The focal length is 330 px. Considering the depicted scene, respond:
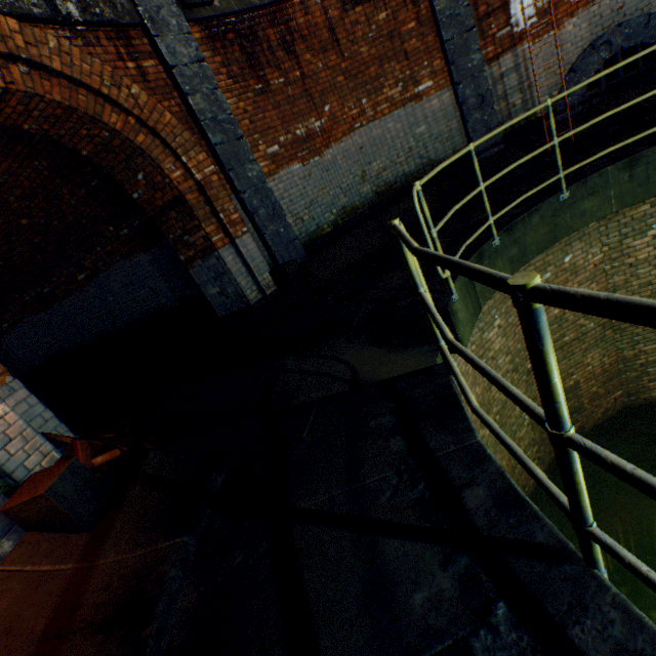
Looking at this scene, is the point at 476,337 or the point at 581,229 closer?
the point at 476,337

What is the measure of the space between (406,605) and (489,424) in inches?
34.8

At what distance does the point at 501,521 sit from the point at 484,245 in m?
3.73

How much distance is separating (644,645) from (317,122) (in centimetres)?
774

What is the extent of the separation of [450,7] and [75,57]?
22.3ft

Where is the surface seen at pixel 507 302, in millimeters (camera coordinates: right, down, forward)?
(2911, -406, 5309)

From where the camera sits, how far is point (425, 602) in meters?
1.38

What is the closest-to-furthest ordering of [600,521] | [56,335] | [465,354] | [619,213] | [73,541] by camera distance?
[465,354] < [73,541] < [619,213] < [600,521] < [56,335]

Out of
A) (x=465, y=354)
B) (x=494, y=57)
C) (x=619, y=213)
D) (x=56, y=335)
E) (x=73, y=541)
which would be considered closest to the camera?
(x=465, y=354)

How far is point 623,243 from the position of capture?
550 cm

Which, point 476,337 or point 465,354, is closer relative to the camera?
point 465,354

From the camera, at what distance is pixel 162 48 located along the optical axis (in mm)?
4836

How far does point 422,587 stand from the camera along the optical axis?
1.42 metres

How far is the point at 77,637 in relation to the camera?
1.83 m

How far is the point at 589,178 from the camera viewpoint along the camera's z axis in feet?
15.8

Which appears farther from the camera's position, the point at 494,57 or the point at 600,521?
the point at 600,521

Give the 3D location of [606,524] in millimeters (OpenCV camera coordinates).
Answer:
(6913, 4876, 8148)

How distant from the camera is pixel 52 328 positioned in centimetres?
967

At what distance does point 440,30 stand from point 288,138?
3864 mm

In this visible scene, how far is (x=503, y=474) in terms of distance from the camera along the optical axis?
5.52ft

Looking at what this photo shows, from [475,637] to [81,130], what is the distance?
20.8 ft

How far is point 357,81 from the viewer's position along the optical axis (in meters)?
6.80

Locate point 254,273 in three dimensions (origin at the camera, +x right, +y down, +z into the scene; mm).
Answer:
(-1303, -975, 5832)
